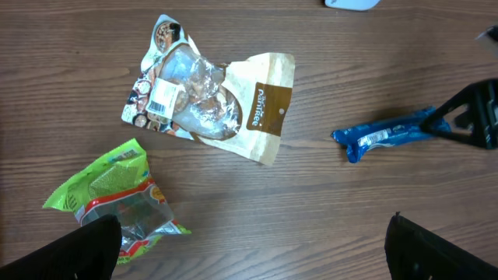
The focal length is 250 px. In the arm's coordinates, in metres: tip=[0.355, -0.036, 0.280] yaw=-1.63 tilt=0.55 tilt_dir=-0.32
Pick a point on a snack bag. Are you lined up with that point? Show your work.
Snack bag: at (215, 104)
Where the gripper would land: (219, 176)
Offset right in the image: about -0.009 m
Offset up in the image: about 0.103 m
Image right, in the arm's axes = (cos(yaw), sin(yaw)) = (cos(-1.63), sin(-1.63)) = (-0.059, -0.998)
Image up, in the arm's axes = (-sin(yaw), cos(yaw)) = (0.998, -0.059)
Move = offset right * image right + offset up * image up = -0.009 * (-0.059, -0.998) + 0.103 * (0.998, -0.059) = (0.103, 0.003) m
Goal = tip + move = (0.355, -0.036) + (0.103, 0.003) = (0.458, -0.033) m
Distance to move = sqrt(0.103^2 + 0.003^2) = 0.103 m
Lined up (within 0.02 m)? 0.103 >= 0.02, so no
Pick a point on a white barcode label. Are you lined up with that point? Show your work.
White barcode label: at (161, 100)
Where the gripper would land: (219, 176)
Offset right in the image: about -0.081 m
Offset up in the image: about 0.103 m
Image right, in the arm's axes = (cos(yaw), sin(yaw)) = (cos(-1.63), sin(-1.63)) = (-0.059, -0.998)
Image up, in the arm's axes = (-sin(yaw), cos(yaw)) = (0.998, -0.059)
Move = offset right * image right + offset up * image up = -0.081 * (-0.059, -0.998) + 0.103 * (0.998, -0.059) = (0.108, 0.075) m
Goal = tip + move = (0.355, -0.036) + (0.108, 0.075) = (0.463, 0.039) m
Distance to move = sqrt(0.108^2 + 0.075^2) = 0.131 m
Lined up (within 0.02 m)? 0.131 >= 0.02, so no
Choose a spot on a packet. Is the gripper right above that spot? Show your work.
Packet: at (397, 131)
Where the gripper would land: (219, 176)
Offset right in the image: about 0.263 m
Offset up in the image: about 0.071 m
Image right, in the arm's axes = (cos(yaw), sin(yaw)) = (cos(-1.63), sin(-1.63)) = (-0.059, -0.998)
Image up, in the arm's axes = (-sin(yaw), cos(yaw)) = (0.998, -0.059)
Move = offset right * image right + offset up * image up = 0.263 * (-0.059, -0.998) + 0.071 * (0.998, -0.059) = (0.055, -0.267) m
Goal = tip + move = (0.355, -0.036) + (0.055, -0.267) = (0.410, -0.303) m
Distance to move = sqrt(0.055^2 + (-0.267)^2) = 0.273 m
Lined up (within 0.02 m)? 0.273 >= 0.02, so no
